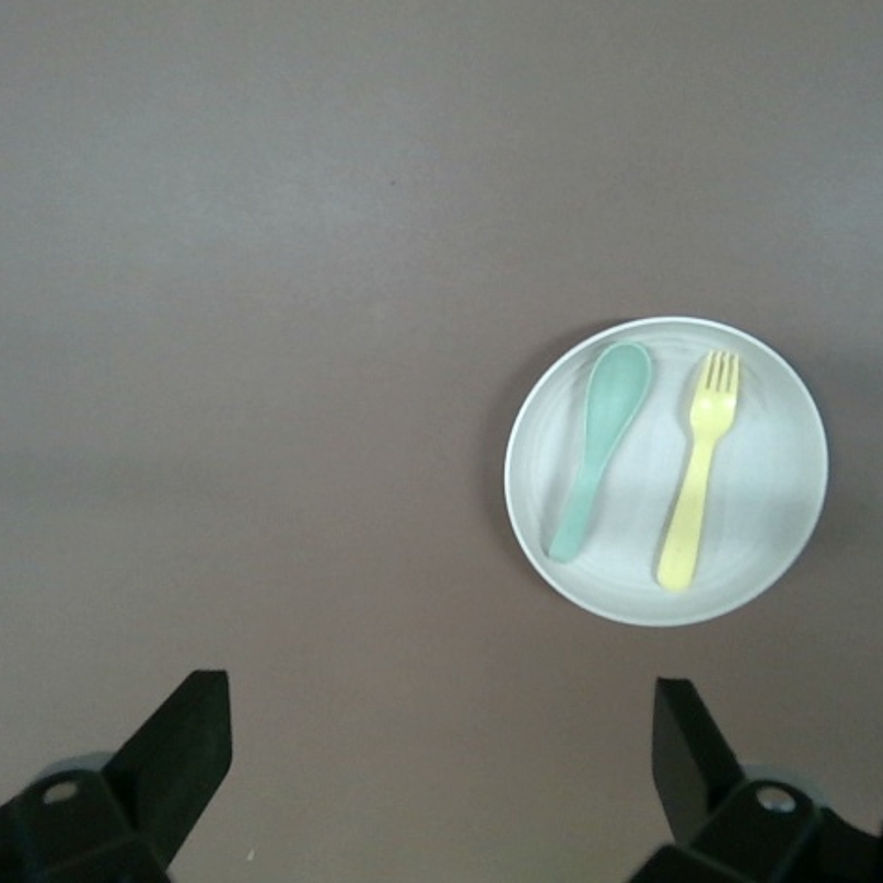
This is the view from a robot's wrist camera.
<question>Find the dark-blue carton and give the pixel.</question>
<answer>dark-blue carton not found</answer>
<question>Please give the horizontal and the vertical move that line up the jaws with the plate at 666,473. [inches]</question>
<answer>right 5 inches / up 1 inch</answer>
